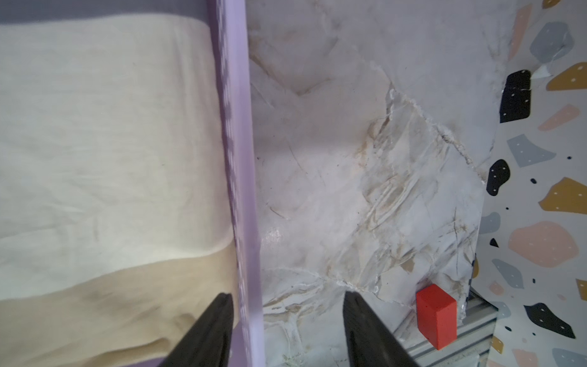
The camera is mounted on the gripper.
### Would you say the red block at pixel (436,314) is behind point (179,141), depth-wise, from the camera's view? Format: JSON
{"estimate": true}

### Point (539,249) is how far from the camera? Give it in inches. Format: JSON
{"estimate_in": 10.8}

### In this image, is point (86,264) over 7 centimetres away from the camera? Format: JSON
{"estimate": true}

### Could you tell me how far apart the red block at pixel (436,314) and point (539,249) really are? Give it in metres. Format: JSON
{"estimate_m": 0.168}

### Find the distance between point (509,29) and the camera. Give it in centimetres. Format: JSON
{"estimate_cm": 21.3}

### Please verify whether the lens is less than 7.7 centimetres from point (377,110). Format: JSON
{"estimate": false}

